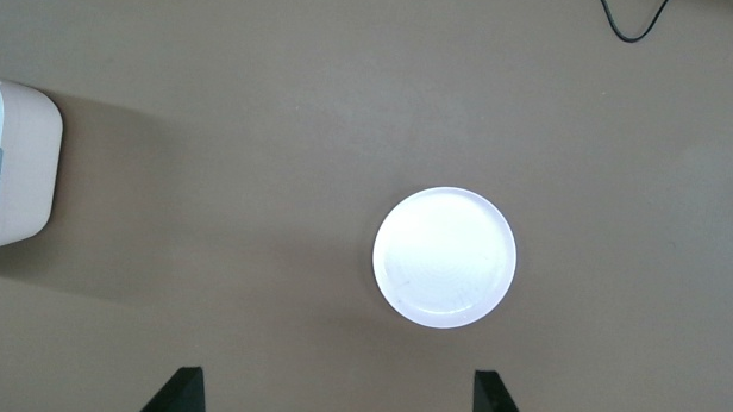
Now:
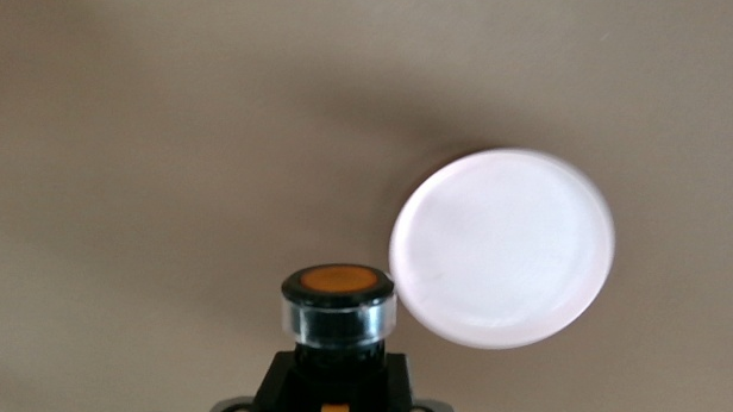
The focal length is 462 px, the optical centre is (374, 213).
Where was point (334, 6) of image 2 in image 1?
[324, 114]
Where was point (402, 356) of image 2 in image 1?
on the gripper
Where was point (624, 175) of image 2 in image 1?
[513, 198]
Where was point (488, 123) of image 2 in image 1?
[425, 174]
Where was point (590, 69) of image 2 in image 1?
[479, 136]
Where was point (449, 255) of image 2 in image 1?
[412, 265]
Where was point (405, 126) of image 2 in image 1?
[373, 182]
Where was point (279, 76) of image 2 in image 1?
[290, 158]
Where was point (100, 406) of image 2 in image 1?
out of view
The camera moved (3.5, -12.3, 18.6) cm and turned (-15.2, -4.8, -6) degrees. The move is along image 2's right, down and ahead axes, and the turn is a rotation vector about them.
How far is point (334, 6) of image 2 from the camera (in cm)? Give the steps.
Match in image 1: (324, 114)
Lens distortion: small
Corrected for the turn = (324, 114) rotated by (15.2, 4.8, 6) degrees = (378, -28)
Disparity in x = 378 - 334 = 44 px
Pixels from centre = 378 - 374 = 4 px
Depth = (focal length * move right - pixels from centre * move ahead) / disparity = (462 * 3.5 - 4 * 18.6) / 44 = (1617 - 74.4) / 44 = 1542.6 / 44 = 35.1 cm
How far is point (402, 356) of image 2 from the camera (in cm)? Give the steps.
Match in image 1: it moves with the camera, so can't triangulate
Depth ≈ 15.5 cm
